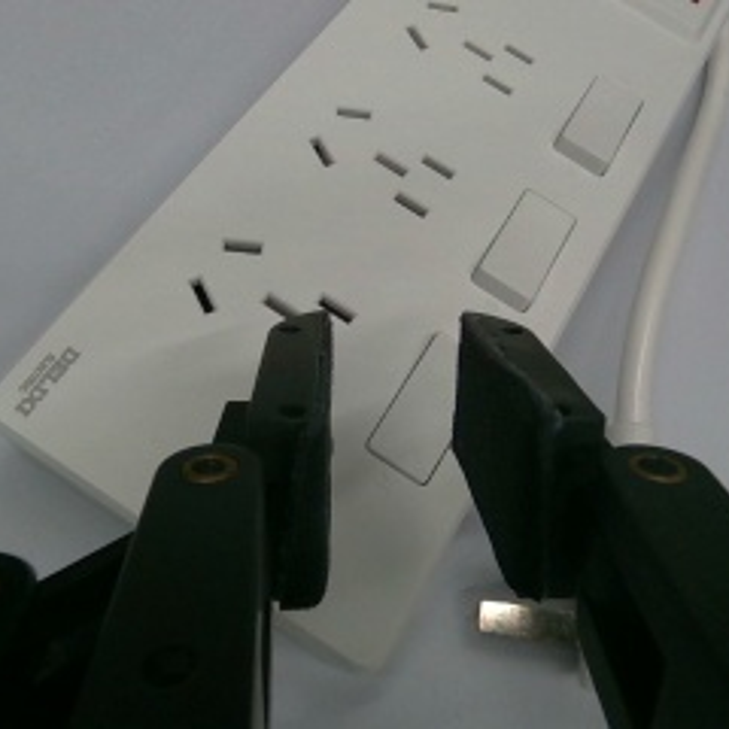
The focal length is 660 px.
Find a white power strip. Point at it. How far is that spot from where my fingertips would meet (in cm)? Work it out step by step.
Where the fingertips would meet: at (409, 402), depth ≈ 11.2 cm
White power strip: at (408, 195), depth ≈ 14.8 cm
Ahead = object depth − fingertip depth = 14.8 − 11.2 = 3.6 cm
Right of the fingertips ≈ 0.3 cm
Down from the fingertips ≈ -4.4 cm
Distance = √(ahead² + right² + down²) = √(3.6² + 0.3² + (-4.4)²) = 5.7 cm
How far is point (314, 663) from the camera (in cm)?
13.3
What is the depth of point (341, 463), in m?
0.124
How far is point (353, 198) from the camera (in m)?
0.145
